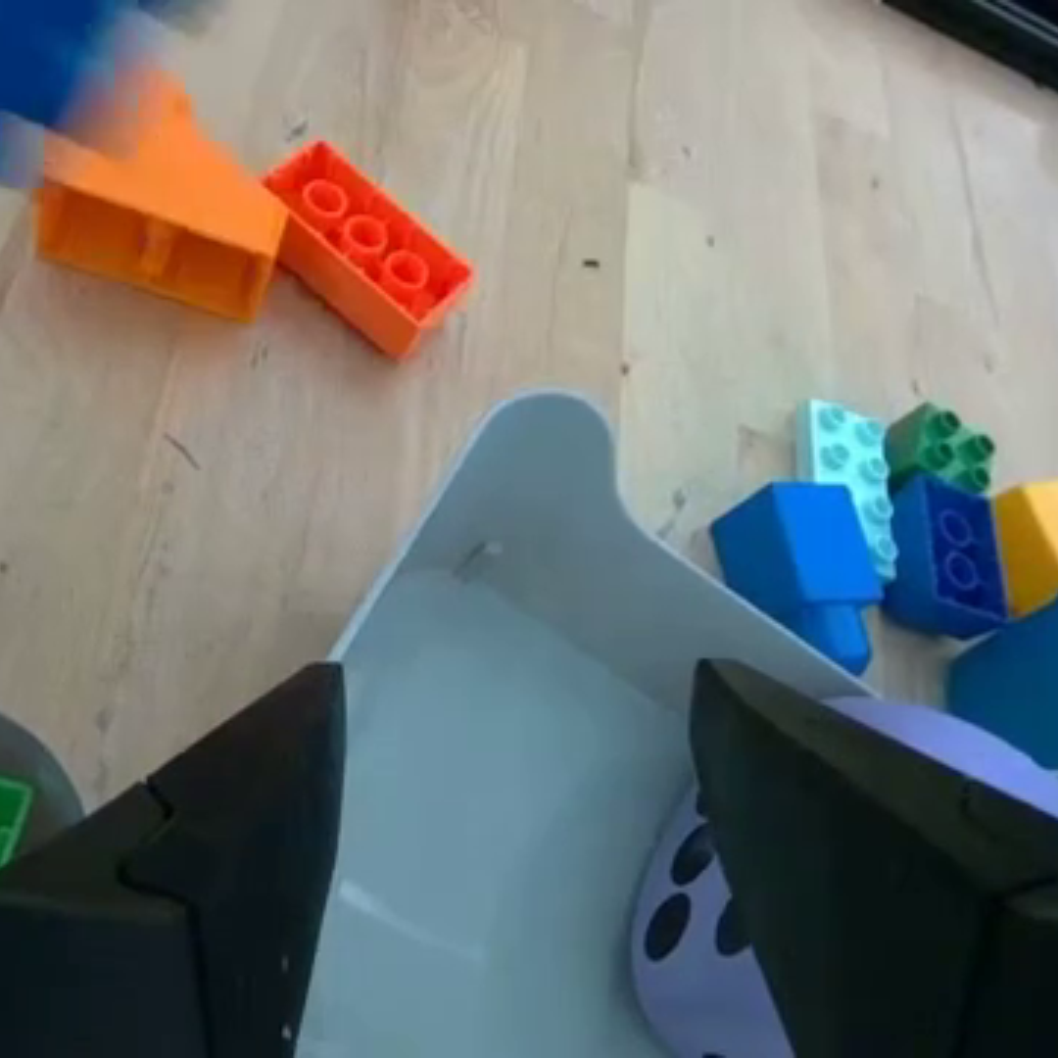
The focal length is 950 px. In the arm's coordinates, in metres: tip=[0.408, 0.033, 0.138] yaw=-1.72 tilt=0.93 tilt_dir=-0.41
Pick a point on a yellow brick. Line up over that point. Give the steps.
Yellow brick: pixel (1056, 548)
Spot straight below the gripper: (281, 887)
Error right in the image: about 0.247 m
Error up in the image: about 0.117 m
Image right, in the arm's axes = (cos(yaw), sin(yaw)) = (cos(-1.72), sin(-1.72)) = (-0.149, -0.989)
Image up, in the arm's axes = (-sin(yaw), cos(yaw)) = (0.989, -0.149)
Move = error right * image right + error up * image up = 0.247 * (-0.149, -0.989) + 0.117 * (0.989, -0.149) = (0.079, -0.262) m
Goal = tip + move = (0.408, 0.033) + (0.079, -0.262) = (0.487, -0.229) m
Length of the move = sqrt(0.079^2 + (-0.262)^2) = 0.274 m
Lined up before the move (within 0.02 m)? 0.274 >= 0.02, so no
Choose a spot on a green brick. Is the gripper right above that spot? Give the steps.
Green brick: pixel (933, 445)
Spot straight below the gripper: (281, 887)
Error right in the image: about 0.212 m
Error up in the image: about 0.154 m
Image right, in the arm's axes = (cos(yaw), sin(yaw)) = (cos(-1.72), sin(-1.72)) = (-0.149, -0.989)
Image up, in the arm's axes = (-sin(yaw), cos(yaw)) = (0.989, -0.149)
Move = error right * image right + error up * image up = 0.212 * (-0.149, -0.989) + 0.154 * (0.989, -0.149) = (0.121, -0.233) m
Goal = tip + move = (0.408, 0.033) + (0.121, -0.233) = (0.529, -0.200) m
Length of the move = sqrt(0.121^2 + (-0.233)^2) = 0.263 m
Lined up (within 0.02 m)? 0.263 >= 0.02, so no
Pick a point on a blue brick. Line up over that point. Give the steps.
Blue brick: pixel (944, 598)
Spot straight below the gripper: (281, 887)
Error right in the image: about 0.202 m
Error up in the image: about 0.095 m
Image right, in the arm's axes = (cos(yaw), sin(yaw)) = (cos(-1.72), sin(-1.72)) = (-0.149, -0.989)
Image up, in the arm's axes = (-sin(yaw), cos(yaw)) = (0.989, -0.149)
Move = error right * image right + error up * image up = 0.202 * (-0.149, -0.989) + 0.095 * (0.989, -0.149) = (0.064, -0.214) m
Goal = tip + move = (0.408, 0.033) + (0.064, -0.214) = (0.472, -0.181) m
Length of the move = sqrt(0.064^2 + (-0.214)^2) = 0.223 m
Lined up before the move (within 0.02 m)? 0.223 >= 0.02, so no
